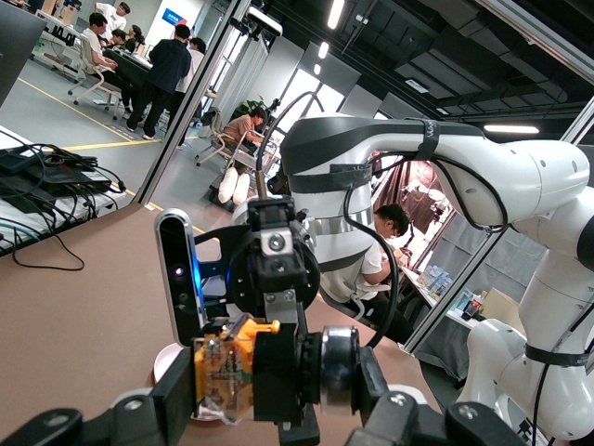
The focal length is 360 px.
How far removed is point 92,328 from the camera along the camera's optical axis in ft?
2.272

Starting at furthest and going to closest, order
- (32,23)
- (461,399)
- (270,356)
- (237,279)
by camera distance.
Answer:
(32,23) > (461,399) > (237,279) > (270,356)

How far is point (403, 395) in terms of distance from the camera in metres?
0.113

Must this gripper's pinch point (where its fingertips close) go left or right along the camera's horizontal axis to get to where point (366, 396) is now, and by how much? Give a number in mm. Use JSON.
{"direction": "right", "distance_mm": 33}

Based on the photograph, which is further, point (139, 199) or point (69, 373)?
point (139, 199)

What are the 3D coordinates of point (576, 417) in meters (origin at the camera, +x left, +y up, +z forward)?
(-0.451, -0.310, 0.583)

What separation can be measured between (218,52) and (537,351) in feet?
3.767

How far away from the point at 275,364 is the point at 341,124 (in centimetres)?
32.5

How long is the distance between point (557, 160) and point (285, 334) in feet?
1.581

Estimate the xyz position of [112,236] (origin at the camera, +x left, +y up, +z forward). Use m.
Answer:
(0.538, -0.027, 1.028)

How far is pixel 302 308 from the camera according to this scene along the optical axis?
287 mm

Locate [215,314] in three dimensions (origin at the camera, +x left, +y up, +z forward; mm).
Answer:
(67, -70, 287)

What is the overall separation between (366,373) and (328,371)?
15mm

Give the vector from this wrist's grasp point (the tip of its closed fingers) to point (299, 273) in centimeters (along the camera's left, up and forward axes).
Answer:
(-1.0, 3.2, 6.7)

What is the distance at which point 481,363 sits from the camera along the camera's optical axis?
73.6cm

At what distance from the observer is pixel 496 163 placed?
447mm

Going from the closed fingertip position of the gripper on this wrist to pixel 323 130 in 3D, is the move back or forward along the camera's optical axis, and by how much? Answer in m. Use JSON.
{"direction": "forward", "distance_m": 0.242}

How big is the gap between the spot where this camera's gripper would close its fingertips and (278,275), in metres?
0.075

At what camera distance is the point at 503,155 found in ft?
1.483

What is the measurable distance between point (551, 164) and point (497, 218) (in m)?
0.095

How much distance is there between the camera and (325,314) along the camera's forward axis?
54.15 inches

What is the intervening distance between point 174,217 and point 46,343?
56.8 centimetres

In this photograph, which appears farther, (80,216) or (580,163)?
(80,216)

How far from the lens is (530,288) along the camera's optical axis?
0.655 meters

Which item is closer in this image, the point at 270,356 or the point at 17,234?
the point at 270,356

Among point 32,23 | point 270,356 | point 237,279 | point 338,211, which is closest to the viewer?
point 270,356

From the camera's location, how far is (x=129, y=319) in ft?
2.532
